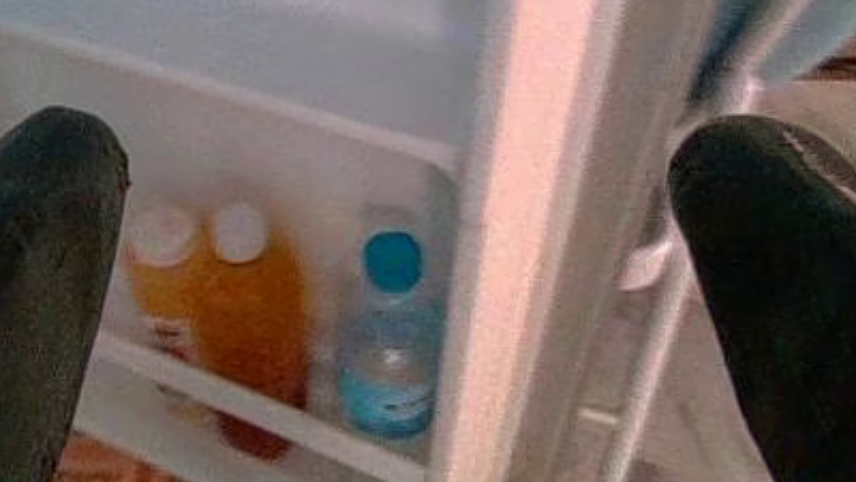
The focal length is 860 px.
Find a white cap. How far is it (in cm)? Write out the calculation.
Location: (240, 230)
Opposite edges: (239, 202), (239, 262)
Size in pixels = 262 − 202 = 60 px
Real size ≈ 3.5 cm
Depth = focal length × real size / size in pixels = 860 × 3.5 / 60 = 50.2 cm
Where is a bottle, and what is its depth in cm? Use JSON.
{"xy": [392, 335], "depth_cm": 44.6}
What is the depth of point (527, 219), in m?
0.347
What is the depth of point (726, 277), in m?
0.090
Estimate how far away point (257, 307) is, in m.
0.485
